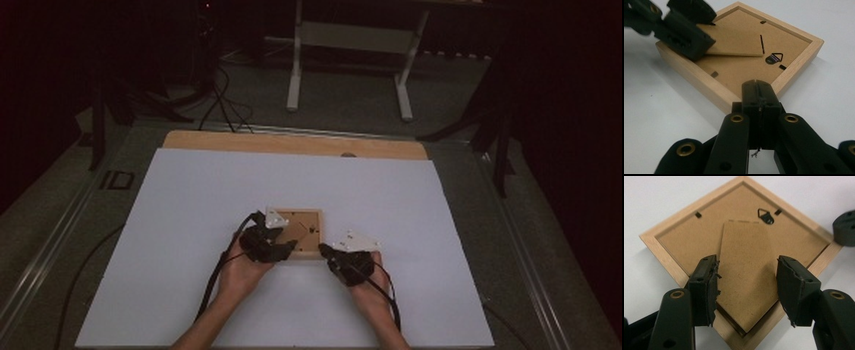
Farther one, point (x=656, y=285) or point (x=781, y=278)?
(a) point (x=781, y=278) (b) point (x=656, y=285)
(b) point (x=656, y=285)
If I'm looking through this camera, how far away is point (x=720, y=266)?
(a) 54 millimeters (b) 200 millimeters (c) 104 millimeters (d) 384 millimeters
(c) 104 millimeters
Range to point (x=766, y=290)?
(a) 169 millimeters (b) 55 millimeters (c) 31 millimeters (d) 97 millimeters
(d) 97 millimeters
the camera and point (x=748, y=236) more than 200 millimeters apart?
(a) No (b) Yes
(a) No
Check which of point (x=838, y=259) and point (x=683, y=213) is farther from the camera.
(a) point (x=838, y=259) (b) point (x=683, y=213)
(a) point (x=838, y=259)
